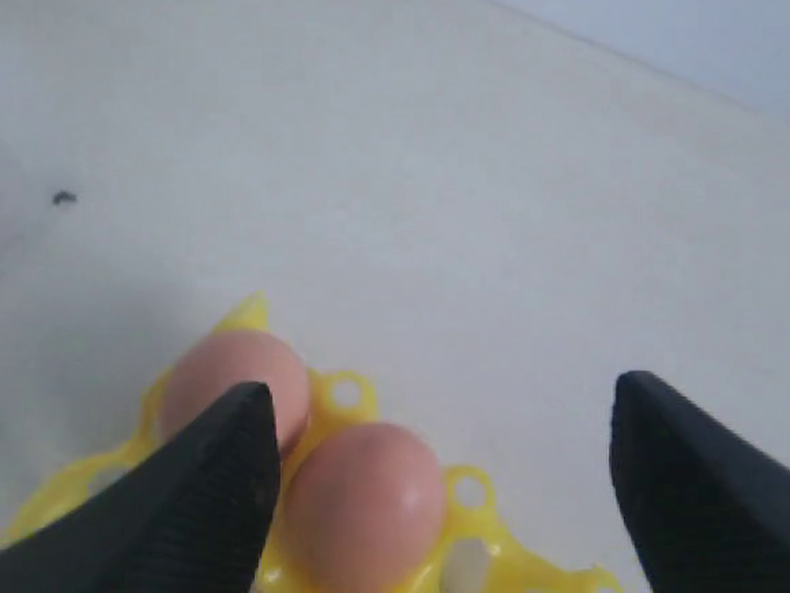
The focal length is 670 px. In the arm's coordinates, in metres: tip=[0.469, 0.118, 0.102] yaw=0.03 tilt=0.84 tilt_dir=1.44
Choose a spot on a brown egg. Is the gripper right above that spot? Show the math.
Brown egg: at (364, 503)
Spot straight below the gripper: (391, 476)
Gap right in the image: about -0.007 m
Gap up in the image: about -0.007 m
Image right, in the arm's axes = (cos(yaw), sin(yaw)) = (cos(0.03), sin(0.03)) = (1.000, 0.030)
Image up, in the arm's axes = (-sin(yaw), cos(yaw)) = (-0.030, 1.000)
Move = gap right * image right + gap up * image up = -0.007 * (1.000, 0.030) + (-0.007) * (-0.030, 1.000) = (-0.007, -0.007) m
Target = tip + move = (0.469, 0.118) + (-0.007, -0.007) = (0.462, 0.111) m
Length of the move = sqrt((-0.007)^2 + (-0.007)^2) = 0.010 m
Lined up (within 0.02 m)? 0.010 < 0.02, so yes
